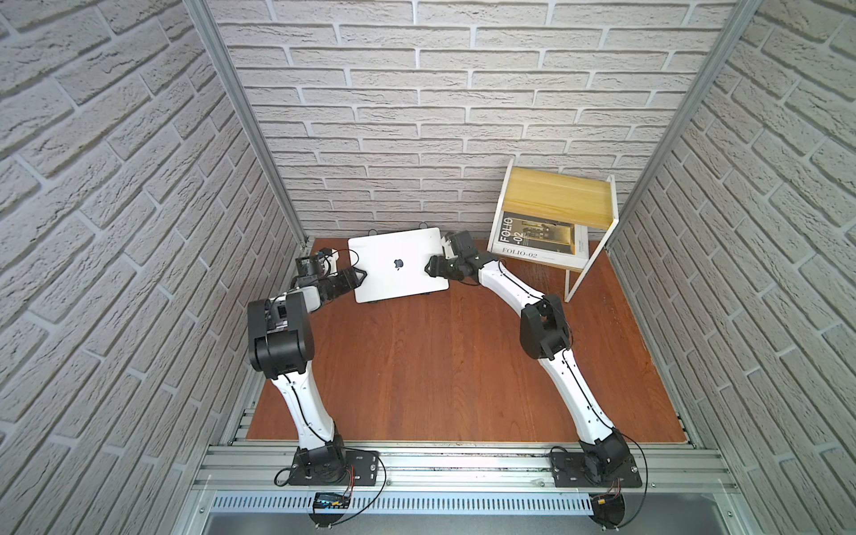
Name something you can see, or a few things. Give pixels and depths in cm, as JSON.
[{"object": "Folio-02 book", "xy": [519, 236], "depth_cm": 96.6}]
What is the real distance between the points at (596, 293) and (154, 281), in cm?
116.8
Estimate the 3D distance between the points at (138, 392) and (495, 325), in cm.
83.6
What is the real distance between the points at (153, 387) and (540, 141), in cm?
110.2
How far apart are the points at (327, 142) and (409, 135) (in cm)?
24.5
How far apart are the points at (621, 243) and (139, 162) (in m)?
1.379
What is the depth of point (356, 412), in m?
0.842
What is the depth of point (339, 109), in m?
0.889
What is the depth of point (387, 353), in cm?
93.8
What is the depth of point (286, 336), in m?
0.556
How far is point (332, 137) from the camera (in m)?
0.955
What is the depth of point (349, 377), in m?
0.898
